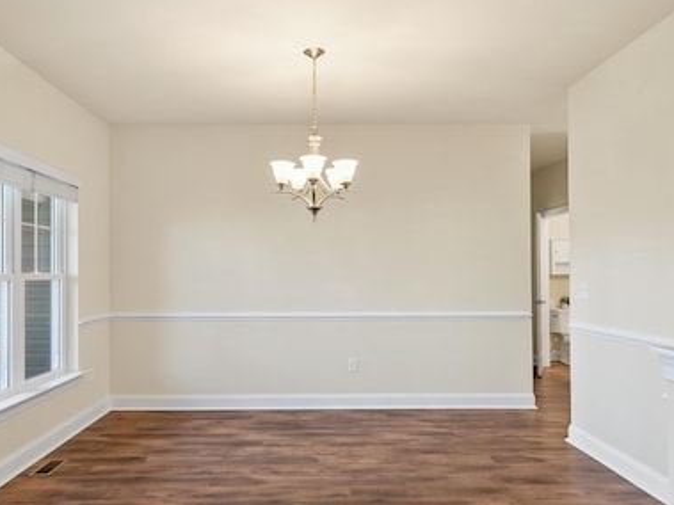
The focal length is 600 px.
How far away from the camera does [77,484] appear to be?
3.52 meters

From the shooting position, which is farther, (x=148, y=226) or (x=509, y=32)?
(x=148, y=226)

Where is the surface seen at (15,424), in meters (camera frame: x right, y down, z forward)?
(-2.06, 1.10, 3.72)

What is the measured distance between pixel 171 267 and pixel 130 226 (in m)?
0.54

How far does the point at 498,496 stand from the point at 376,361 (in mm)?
2288

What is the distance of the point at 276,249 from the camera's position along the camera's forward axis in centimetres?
561

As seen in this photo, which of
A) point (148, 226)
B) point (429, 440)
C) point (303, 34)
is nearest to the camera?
point (303, 34)

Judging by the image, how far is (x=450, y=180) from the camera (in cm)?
569

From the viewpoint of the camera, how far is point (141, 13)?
122 inches

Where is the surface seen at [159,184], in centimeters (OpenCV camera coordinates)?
(-167, -64, 555)

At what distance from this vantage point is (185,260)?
219 inches

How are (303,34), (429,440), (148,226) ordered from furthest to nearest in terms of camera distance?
(148,226), (429,440), (303,34)

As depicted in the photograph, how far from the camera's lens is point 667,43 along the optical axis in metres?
3.43

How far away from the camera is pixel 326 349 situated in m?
5.61

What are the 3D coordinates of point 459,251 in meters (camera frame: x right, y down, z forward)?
(1.13, 0.00, 5.68)

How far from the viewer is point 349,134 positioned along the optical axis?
5.66 m

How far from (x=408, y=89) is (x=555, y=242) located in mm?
5308

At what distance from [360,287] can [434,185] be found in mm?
1174

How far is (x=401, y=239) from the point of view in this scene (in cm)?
565

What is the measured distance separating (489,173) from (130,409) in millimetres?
3991

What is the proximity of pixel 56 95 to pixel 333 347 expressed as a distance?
315 cm

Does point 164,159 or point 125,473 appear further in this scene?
point 164,159

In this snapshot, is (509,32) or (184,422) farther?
(184,422)
